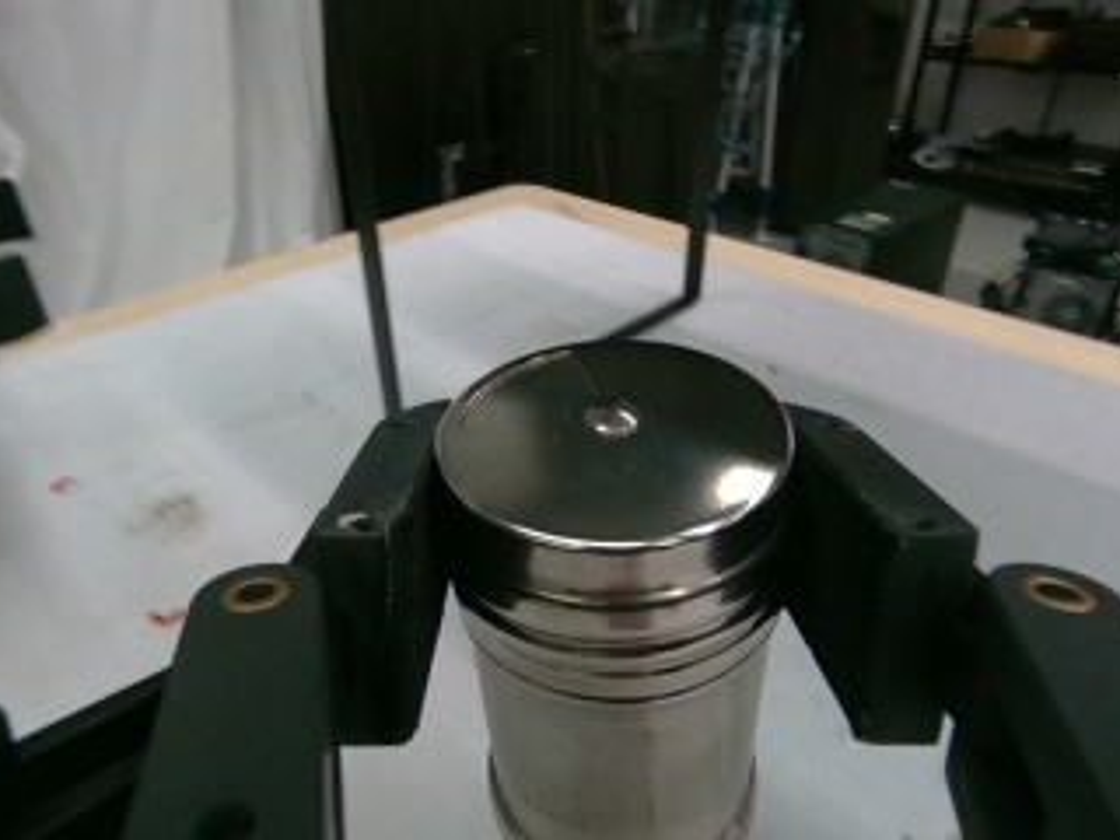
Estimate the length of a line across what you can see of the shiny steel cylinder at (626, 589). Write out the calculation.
Physical span ≈ 3.4 cm
Endpoints: (456, 589), (775, 589)
Span in pixels = 775 − 456 = 319 px
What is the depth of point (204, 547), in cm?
26.0
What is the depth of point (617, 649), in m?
0.075
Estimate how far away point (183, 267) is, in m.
1.612
